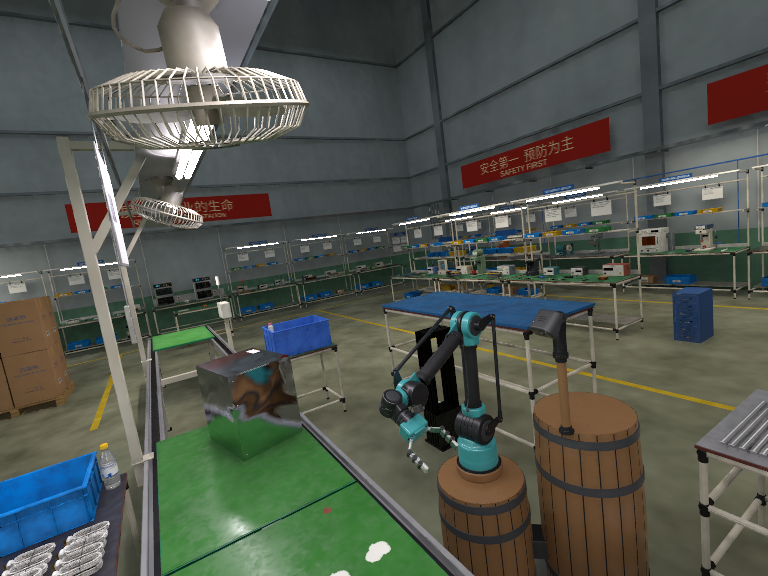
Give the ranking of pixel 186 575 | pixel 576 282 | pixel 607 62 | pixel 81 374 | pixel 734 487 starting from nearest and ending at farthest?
1. pixel 186 575
2. pixel 734 487
3. pixel 576 282
4. pixel 81 374
5. pixel 607 62

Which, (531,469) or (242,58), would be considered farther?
(531,469)

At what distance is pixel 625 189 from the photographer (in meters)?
7.786

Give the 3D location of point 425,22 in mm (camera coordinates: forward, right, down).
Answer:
(12330, 1334, -8536)

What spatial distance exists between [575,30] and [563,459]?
10.313 m

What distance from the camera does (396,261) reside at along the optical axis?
570.30 inches

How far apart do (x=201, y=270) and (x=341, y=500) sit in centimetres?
1080.9

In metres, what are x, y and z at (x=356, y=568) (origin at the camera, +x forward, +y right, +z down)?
(1.239, -0.089, 0.906)

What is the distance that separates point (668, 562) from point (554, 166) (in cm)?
932.7

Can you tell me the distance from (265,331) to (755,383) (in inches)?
186.48

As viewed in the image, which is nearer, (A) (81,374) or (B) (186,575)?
(B) (186,575)

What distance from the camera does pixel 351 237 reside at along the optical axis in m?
13.470

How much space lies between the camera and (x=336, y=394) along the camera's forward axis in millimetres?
4266

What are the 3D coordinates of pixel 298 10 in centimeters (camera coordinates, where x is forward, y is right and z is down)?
(1218.6, -271.7, -881.8)

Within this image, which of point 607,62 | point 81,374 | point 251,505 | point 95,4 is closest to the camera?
point 251,505

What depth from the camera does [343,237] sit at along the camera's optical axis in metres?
13.310

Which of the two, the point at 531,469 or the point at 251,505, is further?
the point at 531,469

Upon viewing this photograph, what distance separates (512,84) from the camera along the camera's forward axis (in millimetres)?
10092

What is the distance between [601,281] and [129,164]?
11212mm

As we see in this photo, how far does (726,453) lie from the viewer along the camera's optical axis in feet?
4.912

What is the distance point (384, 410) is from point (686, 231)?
28.669 feet

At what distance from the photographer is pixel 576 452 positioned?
4.460ft

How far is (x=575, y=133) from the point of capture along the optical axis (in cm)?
889.6
